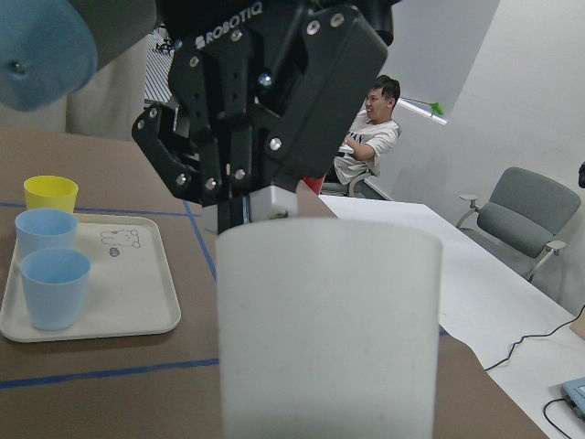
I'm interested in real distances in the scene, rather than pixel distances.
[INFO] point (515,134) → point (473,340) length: 214.9 cm
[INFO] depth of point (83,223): 76.3 cm
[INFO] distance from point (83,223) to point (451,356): 68.9 cm
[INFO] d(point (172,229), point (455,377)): 57.5 cm
